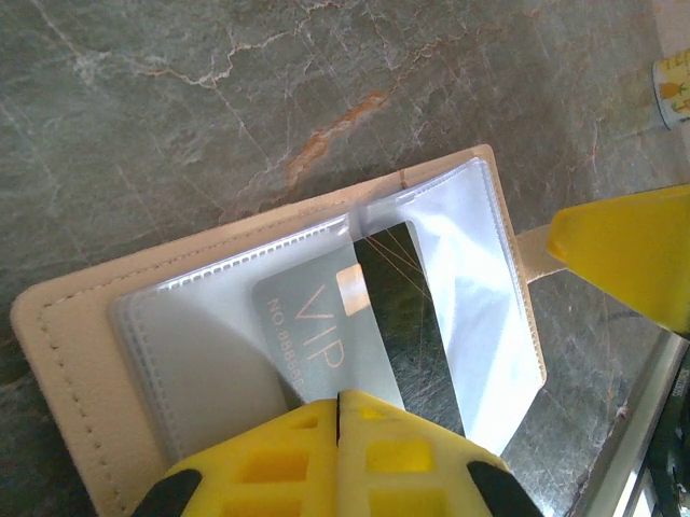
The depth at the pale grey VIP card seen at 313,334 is 10 cm.
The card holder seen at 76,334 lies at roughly 7 cm from the camera.
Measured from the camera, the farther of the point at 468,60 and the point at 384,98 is the point at 468,60.
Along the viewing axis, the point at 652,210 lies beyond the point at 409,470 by 3 cm.
